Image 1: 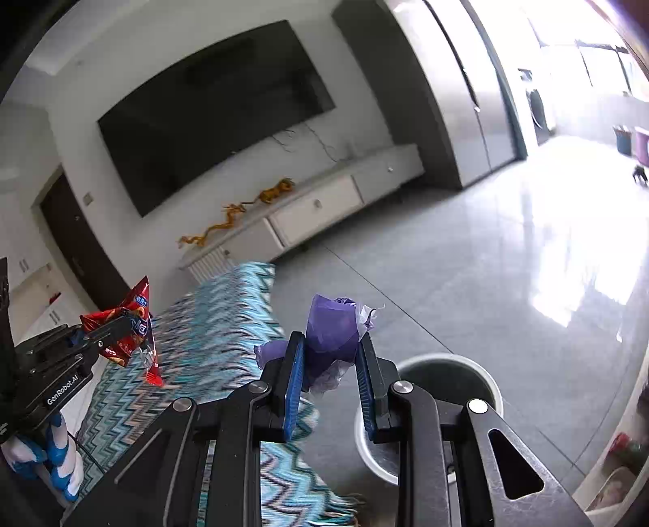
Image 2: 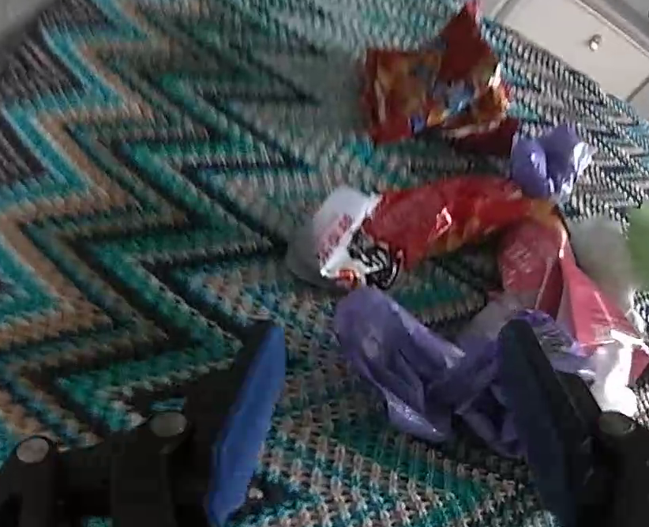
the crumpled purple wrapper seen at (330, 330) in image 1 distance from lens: 4.4 inches
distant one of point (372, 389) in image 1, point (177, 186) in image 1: point (177, 186) in image 1
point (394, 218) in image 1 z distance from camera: 61.1 inches
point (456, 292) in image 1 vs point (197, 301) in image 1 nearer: point (197, 301) in image 1
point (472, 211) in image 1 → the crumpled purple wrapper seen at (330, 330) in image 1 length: 57.1 inches
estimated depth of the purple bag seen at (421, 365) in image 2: 5.8 inches
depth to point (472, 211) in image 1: 48.9 inches
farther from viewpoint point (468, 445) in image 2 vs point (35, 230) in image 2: point (468, 445) in image 2
